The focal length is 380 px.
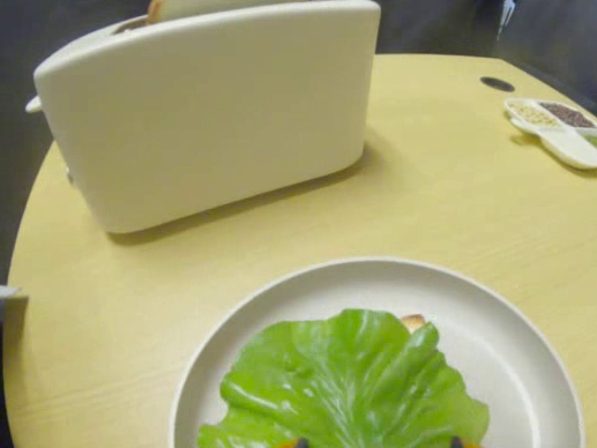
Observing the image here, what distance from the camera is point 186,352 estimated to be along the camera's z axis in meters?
0.206

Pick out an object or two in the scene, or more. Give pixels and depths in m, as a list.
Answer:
- plate [534,357]: 0.160 m

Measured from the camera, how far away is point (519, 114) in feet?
1.252

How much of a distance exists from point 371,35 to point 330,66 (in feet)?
0.119

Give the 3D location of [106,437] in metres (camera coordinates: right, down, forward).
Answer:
(-0.124, 0.128, 0.168)

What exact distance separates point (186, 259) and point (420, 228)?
171mm

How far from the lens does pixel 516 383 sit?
6.36 inches

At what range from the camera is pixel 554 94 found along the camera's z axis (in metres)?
0.511

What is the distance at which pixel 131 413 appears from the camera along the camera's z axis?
17.9cm

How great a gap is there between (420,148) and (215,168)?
201 millimetres

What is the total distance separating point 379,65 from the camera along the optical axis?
1.733 ft

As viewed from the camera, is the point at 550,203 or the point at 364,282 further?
the point at 550,203

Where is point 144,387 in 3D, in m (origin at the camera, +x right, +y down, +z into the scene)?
(-0.097, 0.101, 0.191)

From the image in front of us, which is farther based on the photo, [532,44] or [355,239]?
[532,44]

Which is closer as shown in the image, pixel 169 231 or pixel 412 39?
pixel 169 231

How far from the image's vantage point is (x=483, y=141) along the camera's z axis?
1.189 ft

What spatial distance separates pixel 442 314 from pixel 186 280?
166 mm

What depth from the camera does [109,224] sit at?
254mm
